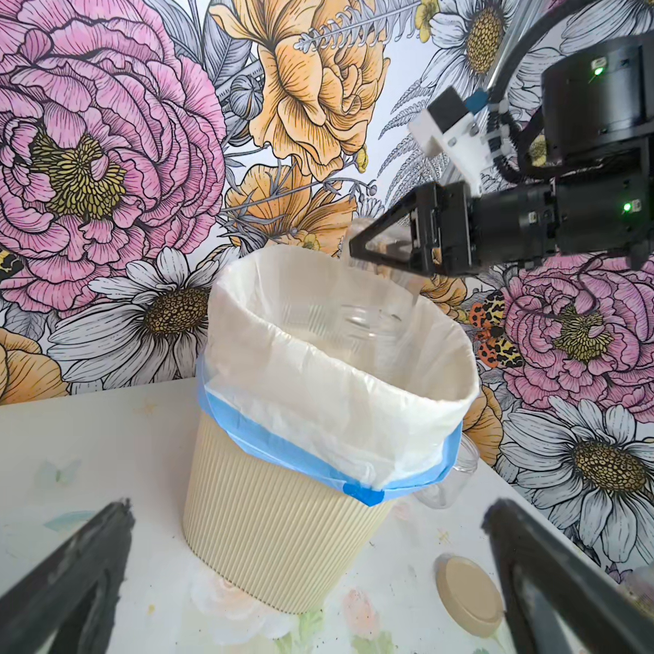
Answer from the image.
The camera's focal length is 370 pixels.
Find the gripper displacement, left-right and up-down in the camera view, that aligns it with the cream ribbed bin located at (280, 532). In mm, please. Left 32 millimetres and down 235 millimetres.
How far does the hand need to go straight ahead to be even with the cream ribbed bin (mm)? About 158 millimetres.
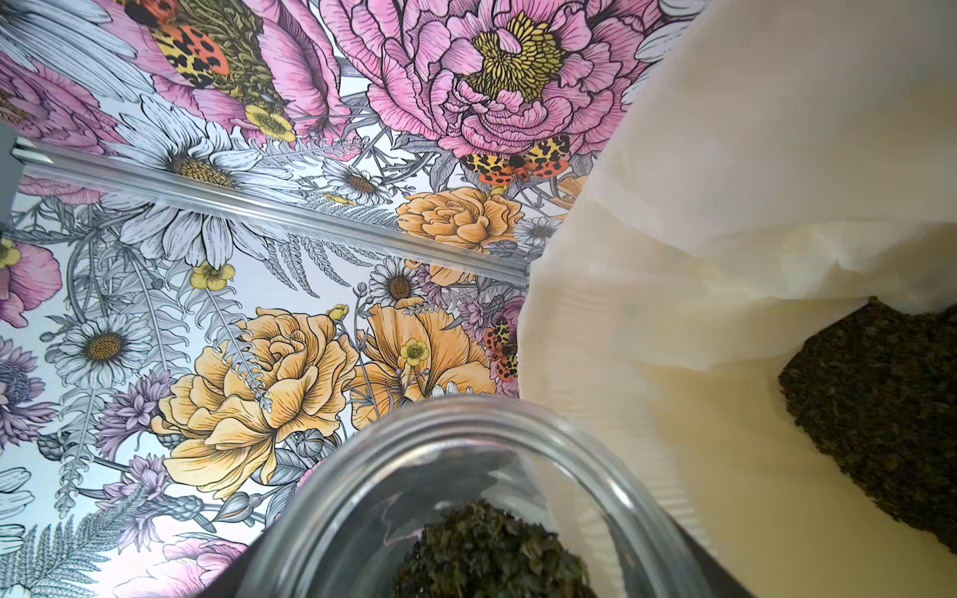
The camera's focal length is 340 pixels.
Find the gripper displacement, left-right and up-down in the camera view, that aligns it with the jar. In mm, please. Right 24 millimetres and up 16 millimetres.
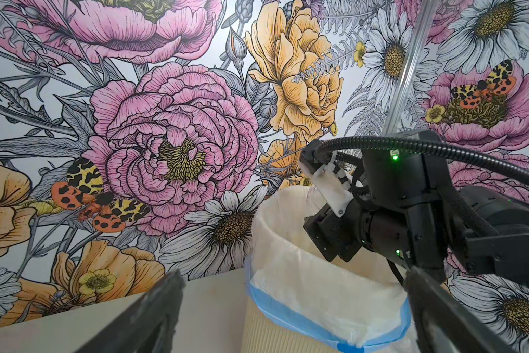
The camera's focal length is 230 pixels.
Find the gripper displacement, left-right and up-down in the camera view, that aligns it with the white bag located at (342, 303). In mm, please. Right 53 millimetres and down 181 millimetres.
